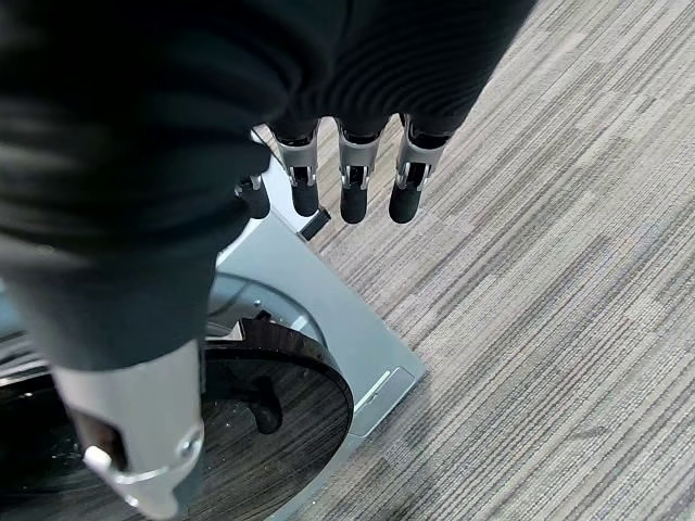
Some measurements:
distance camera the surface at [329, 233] ~942 mm
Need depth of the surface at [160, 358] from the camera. ~70 mm
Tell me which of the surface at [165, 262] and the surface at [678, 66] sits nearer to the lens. the surface at [165, 262]
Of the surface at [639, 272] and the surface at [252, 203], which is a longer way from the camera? the surface at [639, 272]
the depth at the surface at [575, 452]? ~492 mm
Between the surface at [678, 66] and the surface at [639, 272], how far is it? ~497 mm
